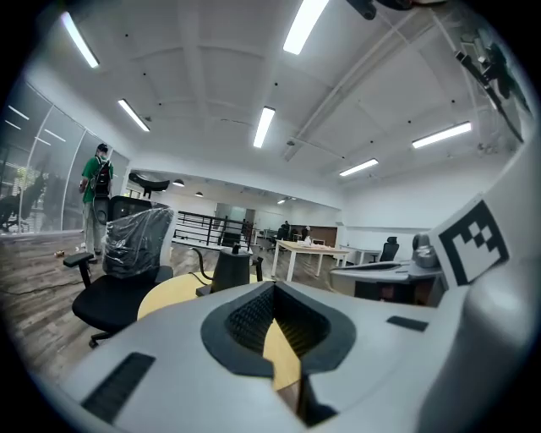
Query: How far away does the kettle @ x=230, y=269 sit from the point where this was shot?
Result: 365 millimetres
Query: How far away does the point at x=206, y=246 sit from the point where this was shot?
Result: 3471 millimetres
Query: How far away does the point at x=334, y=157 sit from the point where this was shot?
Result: 3495 millimetres
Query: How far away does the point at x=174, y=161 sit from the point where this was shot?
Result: 3327 millimetres
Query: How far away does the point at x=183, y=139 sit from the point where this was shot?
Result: 3382 millimetres
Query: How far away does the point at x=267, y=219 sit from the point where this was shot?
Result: 5683 millimetres
